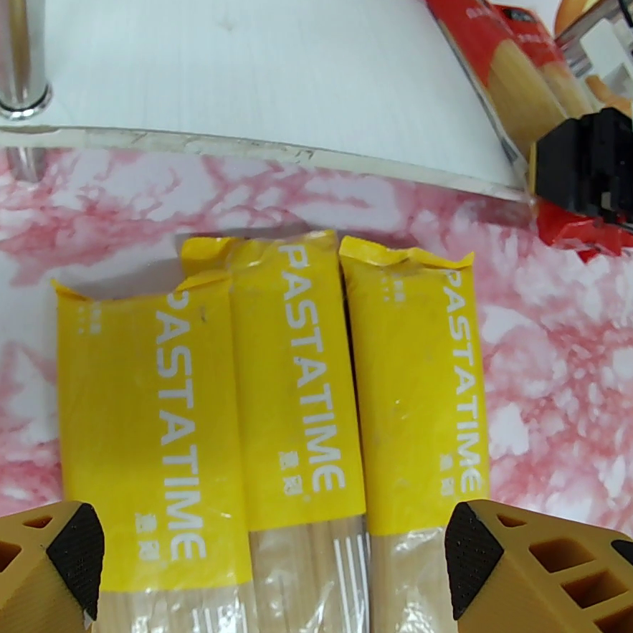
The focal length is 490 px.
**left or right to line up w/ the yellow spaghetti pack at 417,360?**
right

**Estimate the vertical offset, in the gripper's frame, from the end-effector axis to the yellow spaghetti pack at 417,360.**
5.8 cm down

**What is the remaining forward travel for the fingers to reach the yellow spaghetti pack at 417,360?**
13.5 cm

